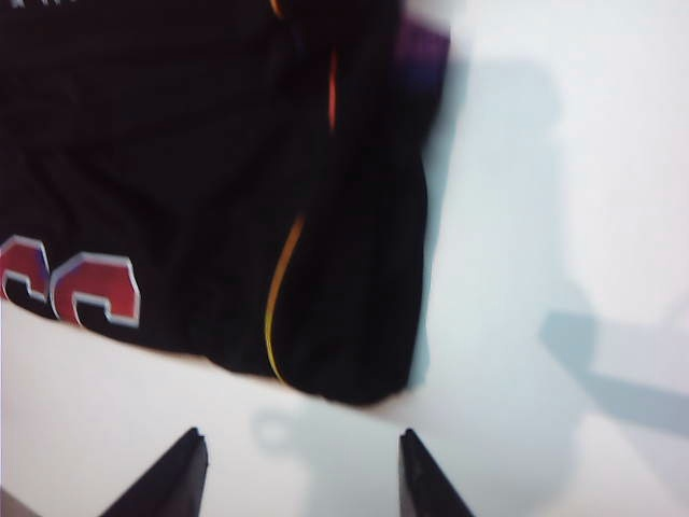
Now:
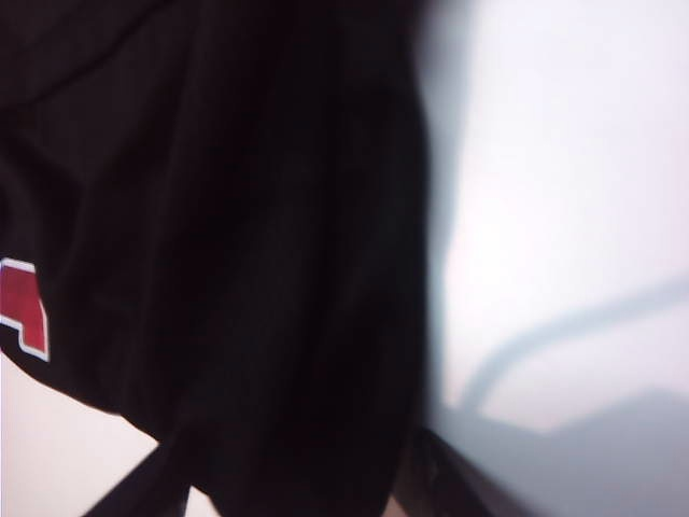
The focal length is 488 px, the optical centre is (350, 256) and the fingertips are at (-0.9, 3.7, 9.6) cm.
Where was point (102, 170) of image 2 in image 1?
[196, 196]
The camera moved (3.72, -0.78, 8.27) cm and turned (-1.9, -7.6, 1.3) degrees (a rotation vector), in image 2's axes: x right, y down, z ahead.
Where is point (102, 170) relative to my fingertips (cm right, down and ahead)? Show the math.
Same point in image 1: (196, 196)
Lens distortion: small
Without the rotation = (196, 196) rotated by (1.9, 7.6, -1.3) degrees = (263, 184)
Disparity in x = 263 - 102 = 161 px
Pixels from centre = 263 - 350 = -87 px
Depth = (focal length × move right - pixels from centre × move ahead) / disparity = (488 × 3.72 - (-87) × 8.27) / 161 = (1815.36 - (-719.49)) / 161 = 2534.85 / 161 = 15.7 cm
Right of the camera = (x - centre x) × depth / focal length = (102 - 350) × 15.7 / 488 = -8.0 cm
Down from the camera = (y - centre y) × depth / focal length = (170 - 256) × 15.7 / 488 = -2.8 cm
Offset = (right, down, depth) - fingertips = (-8.0, -2.8, 15.7) - (-0.9, 3.7, 9.6) = (-7.1, -6.5, 6.1) cm
Would the fingertips close on that exact spot? no
